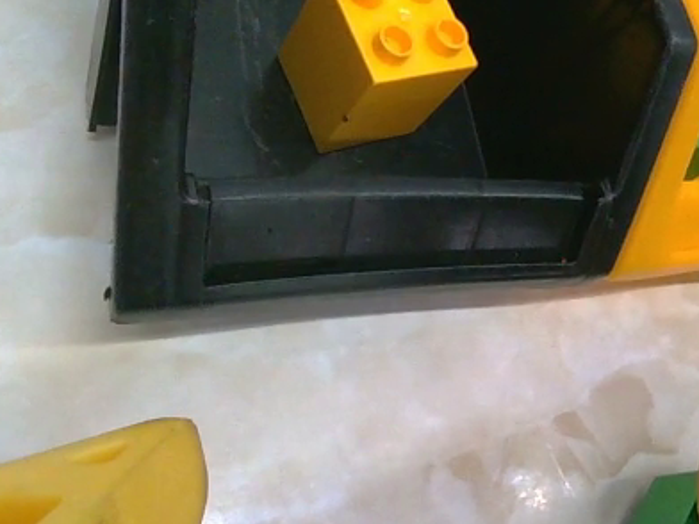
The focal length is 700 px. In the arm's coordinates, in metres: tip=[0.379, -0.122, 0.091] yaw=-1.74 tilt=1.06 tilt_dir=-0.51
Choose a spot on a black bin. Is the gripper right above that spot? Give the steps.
Black bin: at (156, 125)
Going straight down, the gripper lands at: (270, 509)
Error right in the image ~ -0.045 m
Error up in the image ~ 0.049 m
Image right, in the arm's axes = (cos(yaw), sin(yaw)) = (cos(-1.74), sin(-1.74)) = (-0.168, -0.986)
Image up, in the arm's axes = (-sin(yaw), cos(yaw)) = (0.986, -0.168)
Move = error right * image right + error up * image up = -0.045 * (-0.168, -0.986) + 0.049 * (0.986, -0.168) = (0.056, 0.036) m
New position = tip + move = (0.379, -0.122) + (0.056, 0.036) = (0.435, -0.086) m
Distance to move = sqrt(0.056**2 + 0.036**2) = 0.067 m
Lined up (within 0.02 m)? 0.067 >= 0.02, so no
